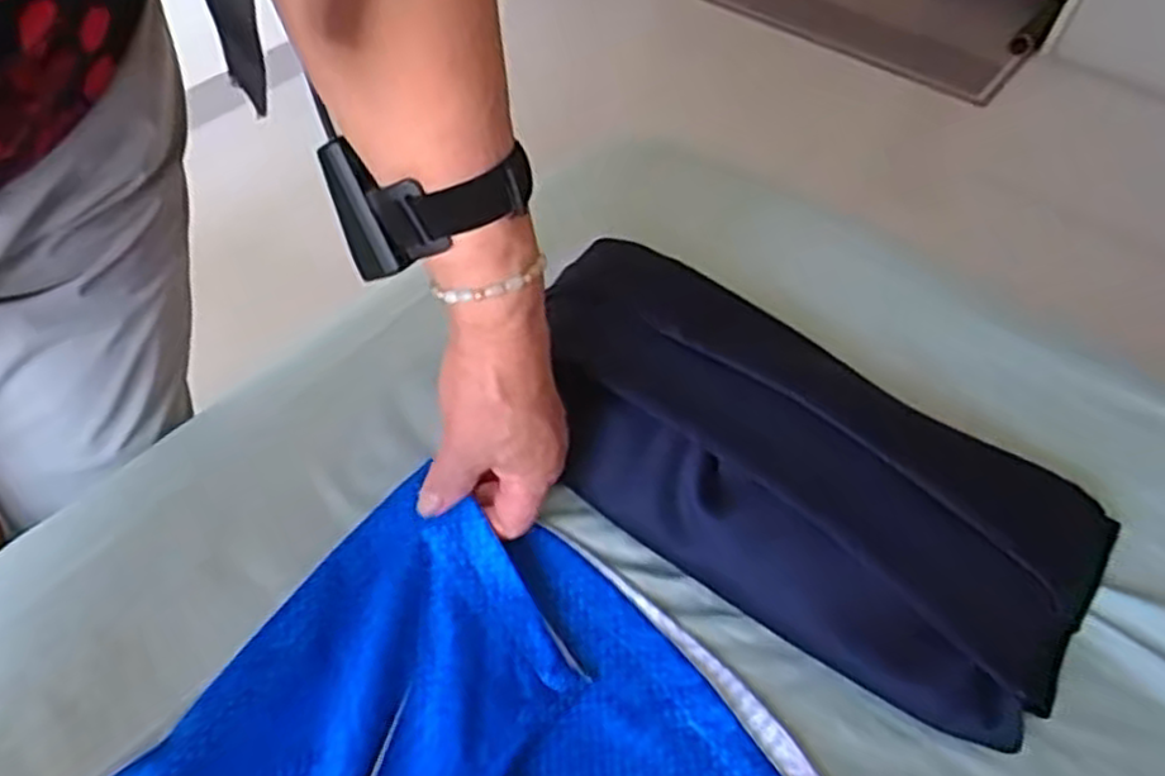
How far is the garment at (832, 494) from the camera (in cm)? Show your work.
Edge pixels: (546, 303), (1089, 610)
Actual size ≈ 33.6 cm
Size in the image = √((1089 - 546)² + (610 - 303)²) = 624 px
Focal length ≈ 900 px
Depth = focal length · actual size / size in the image = 900 · 33.6 / 624 = 48.5 cm
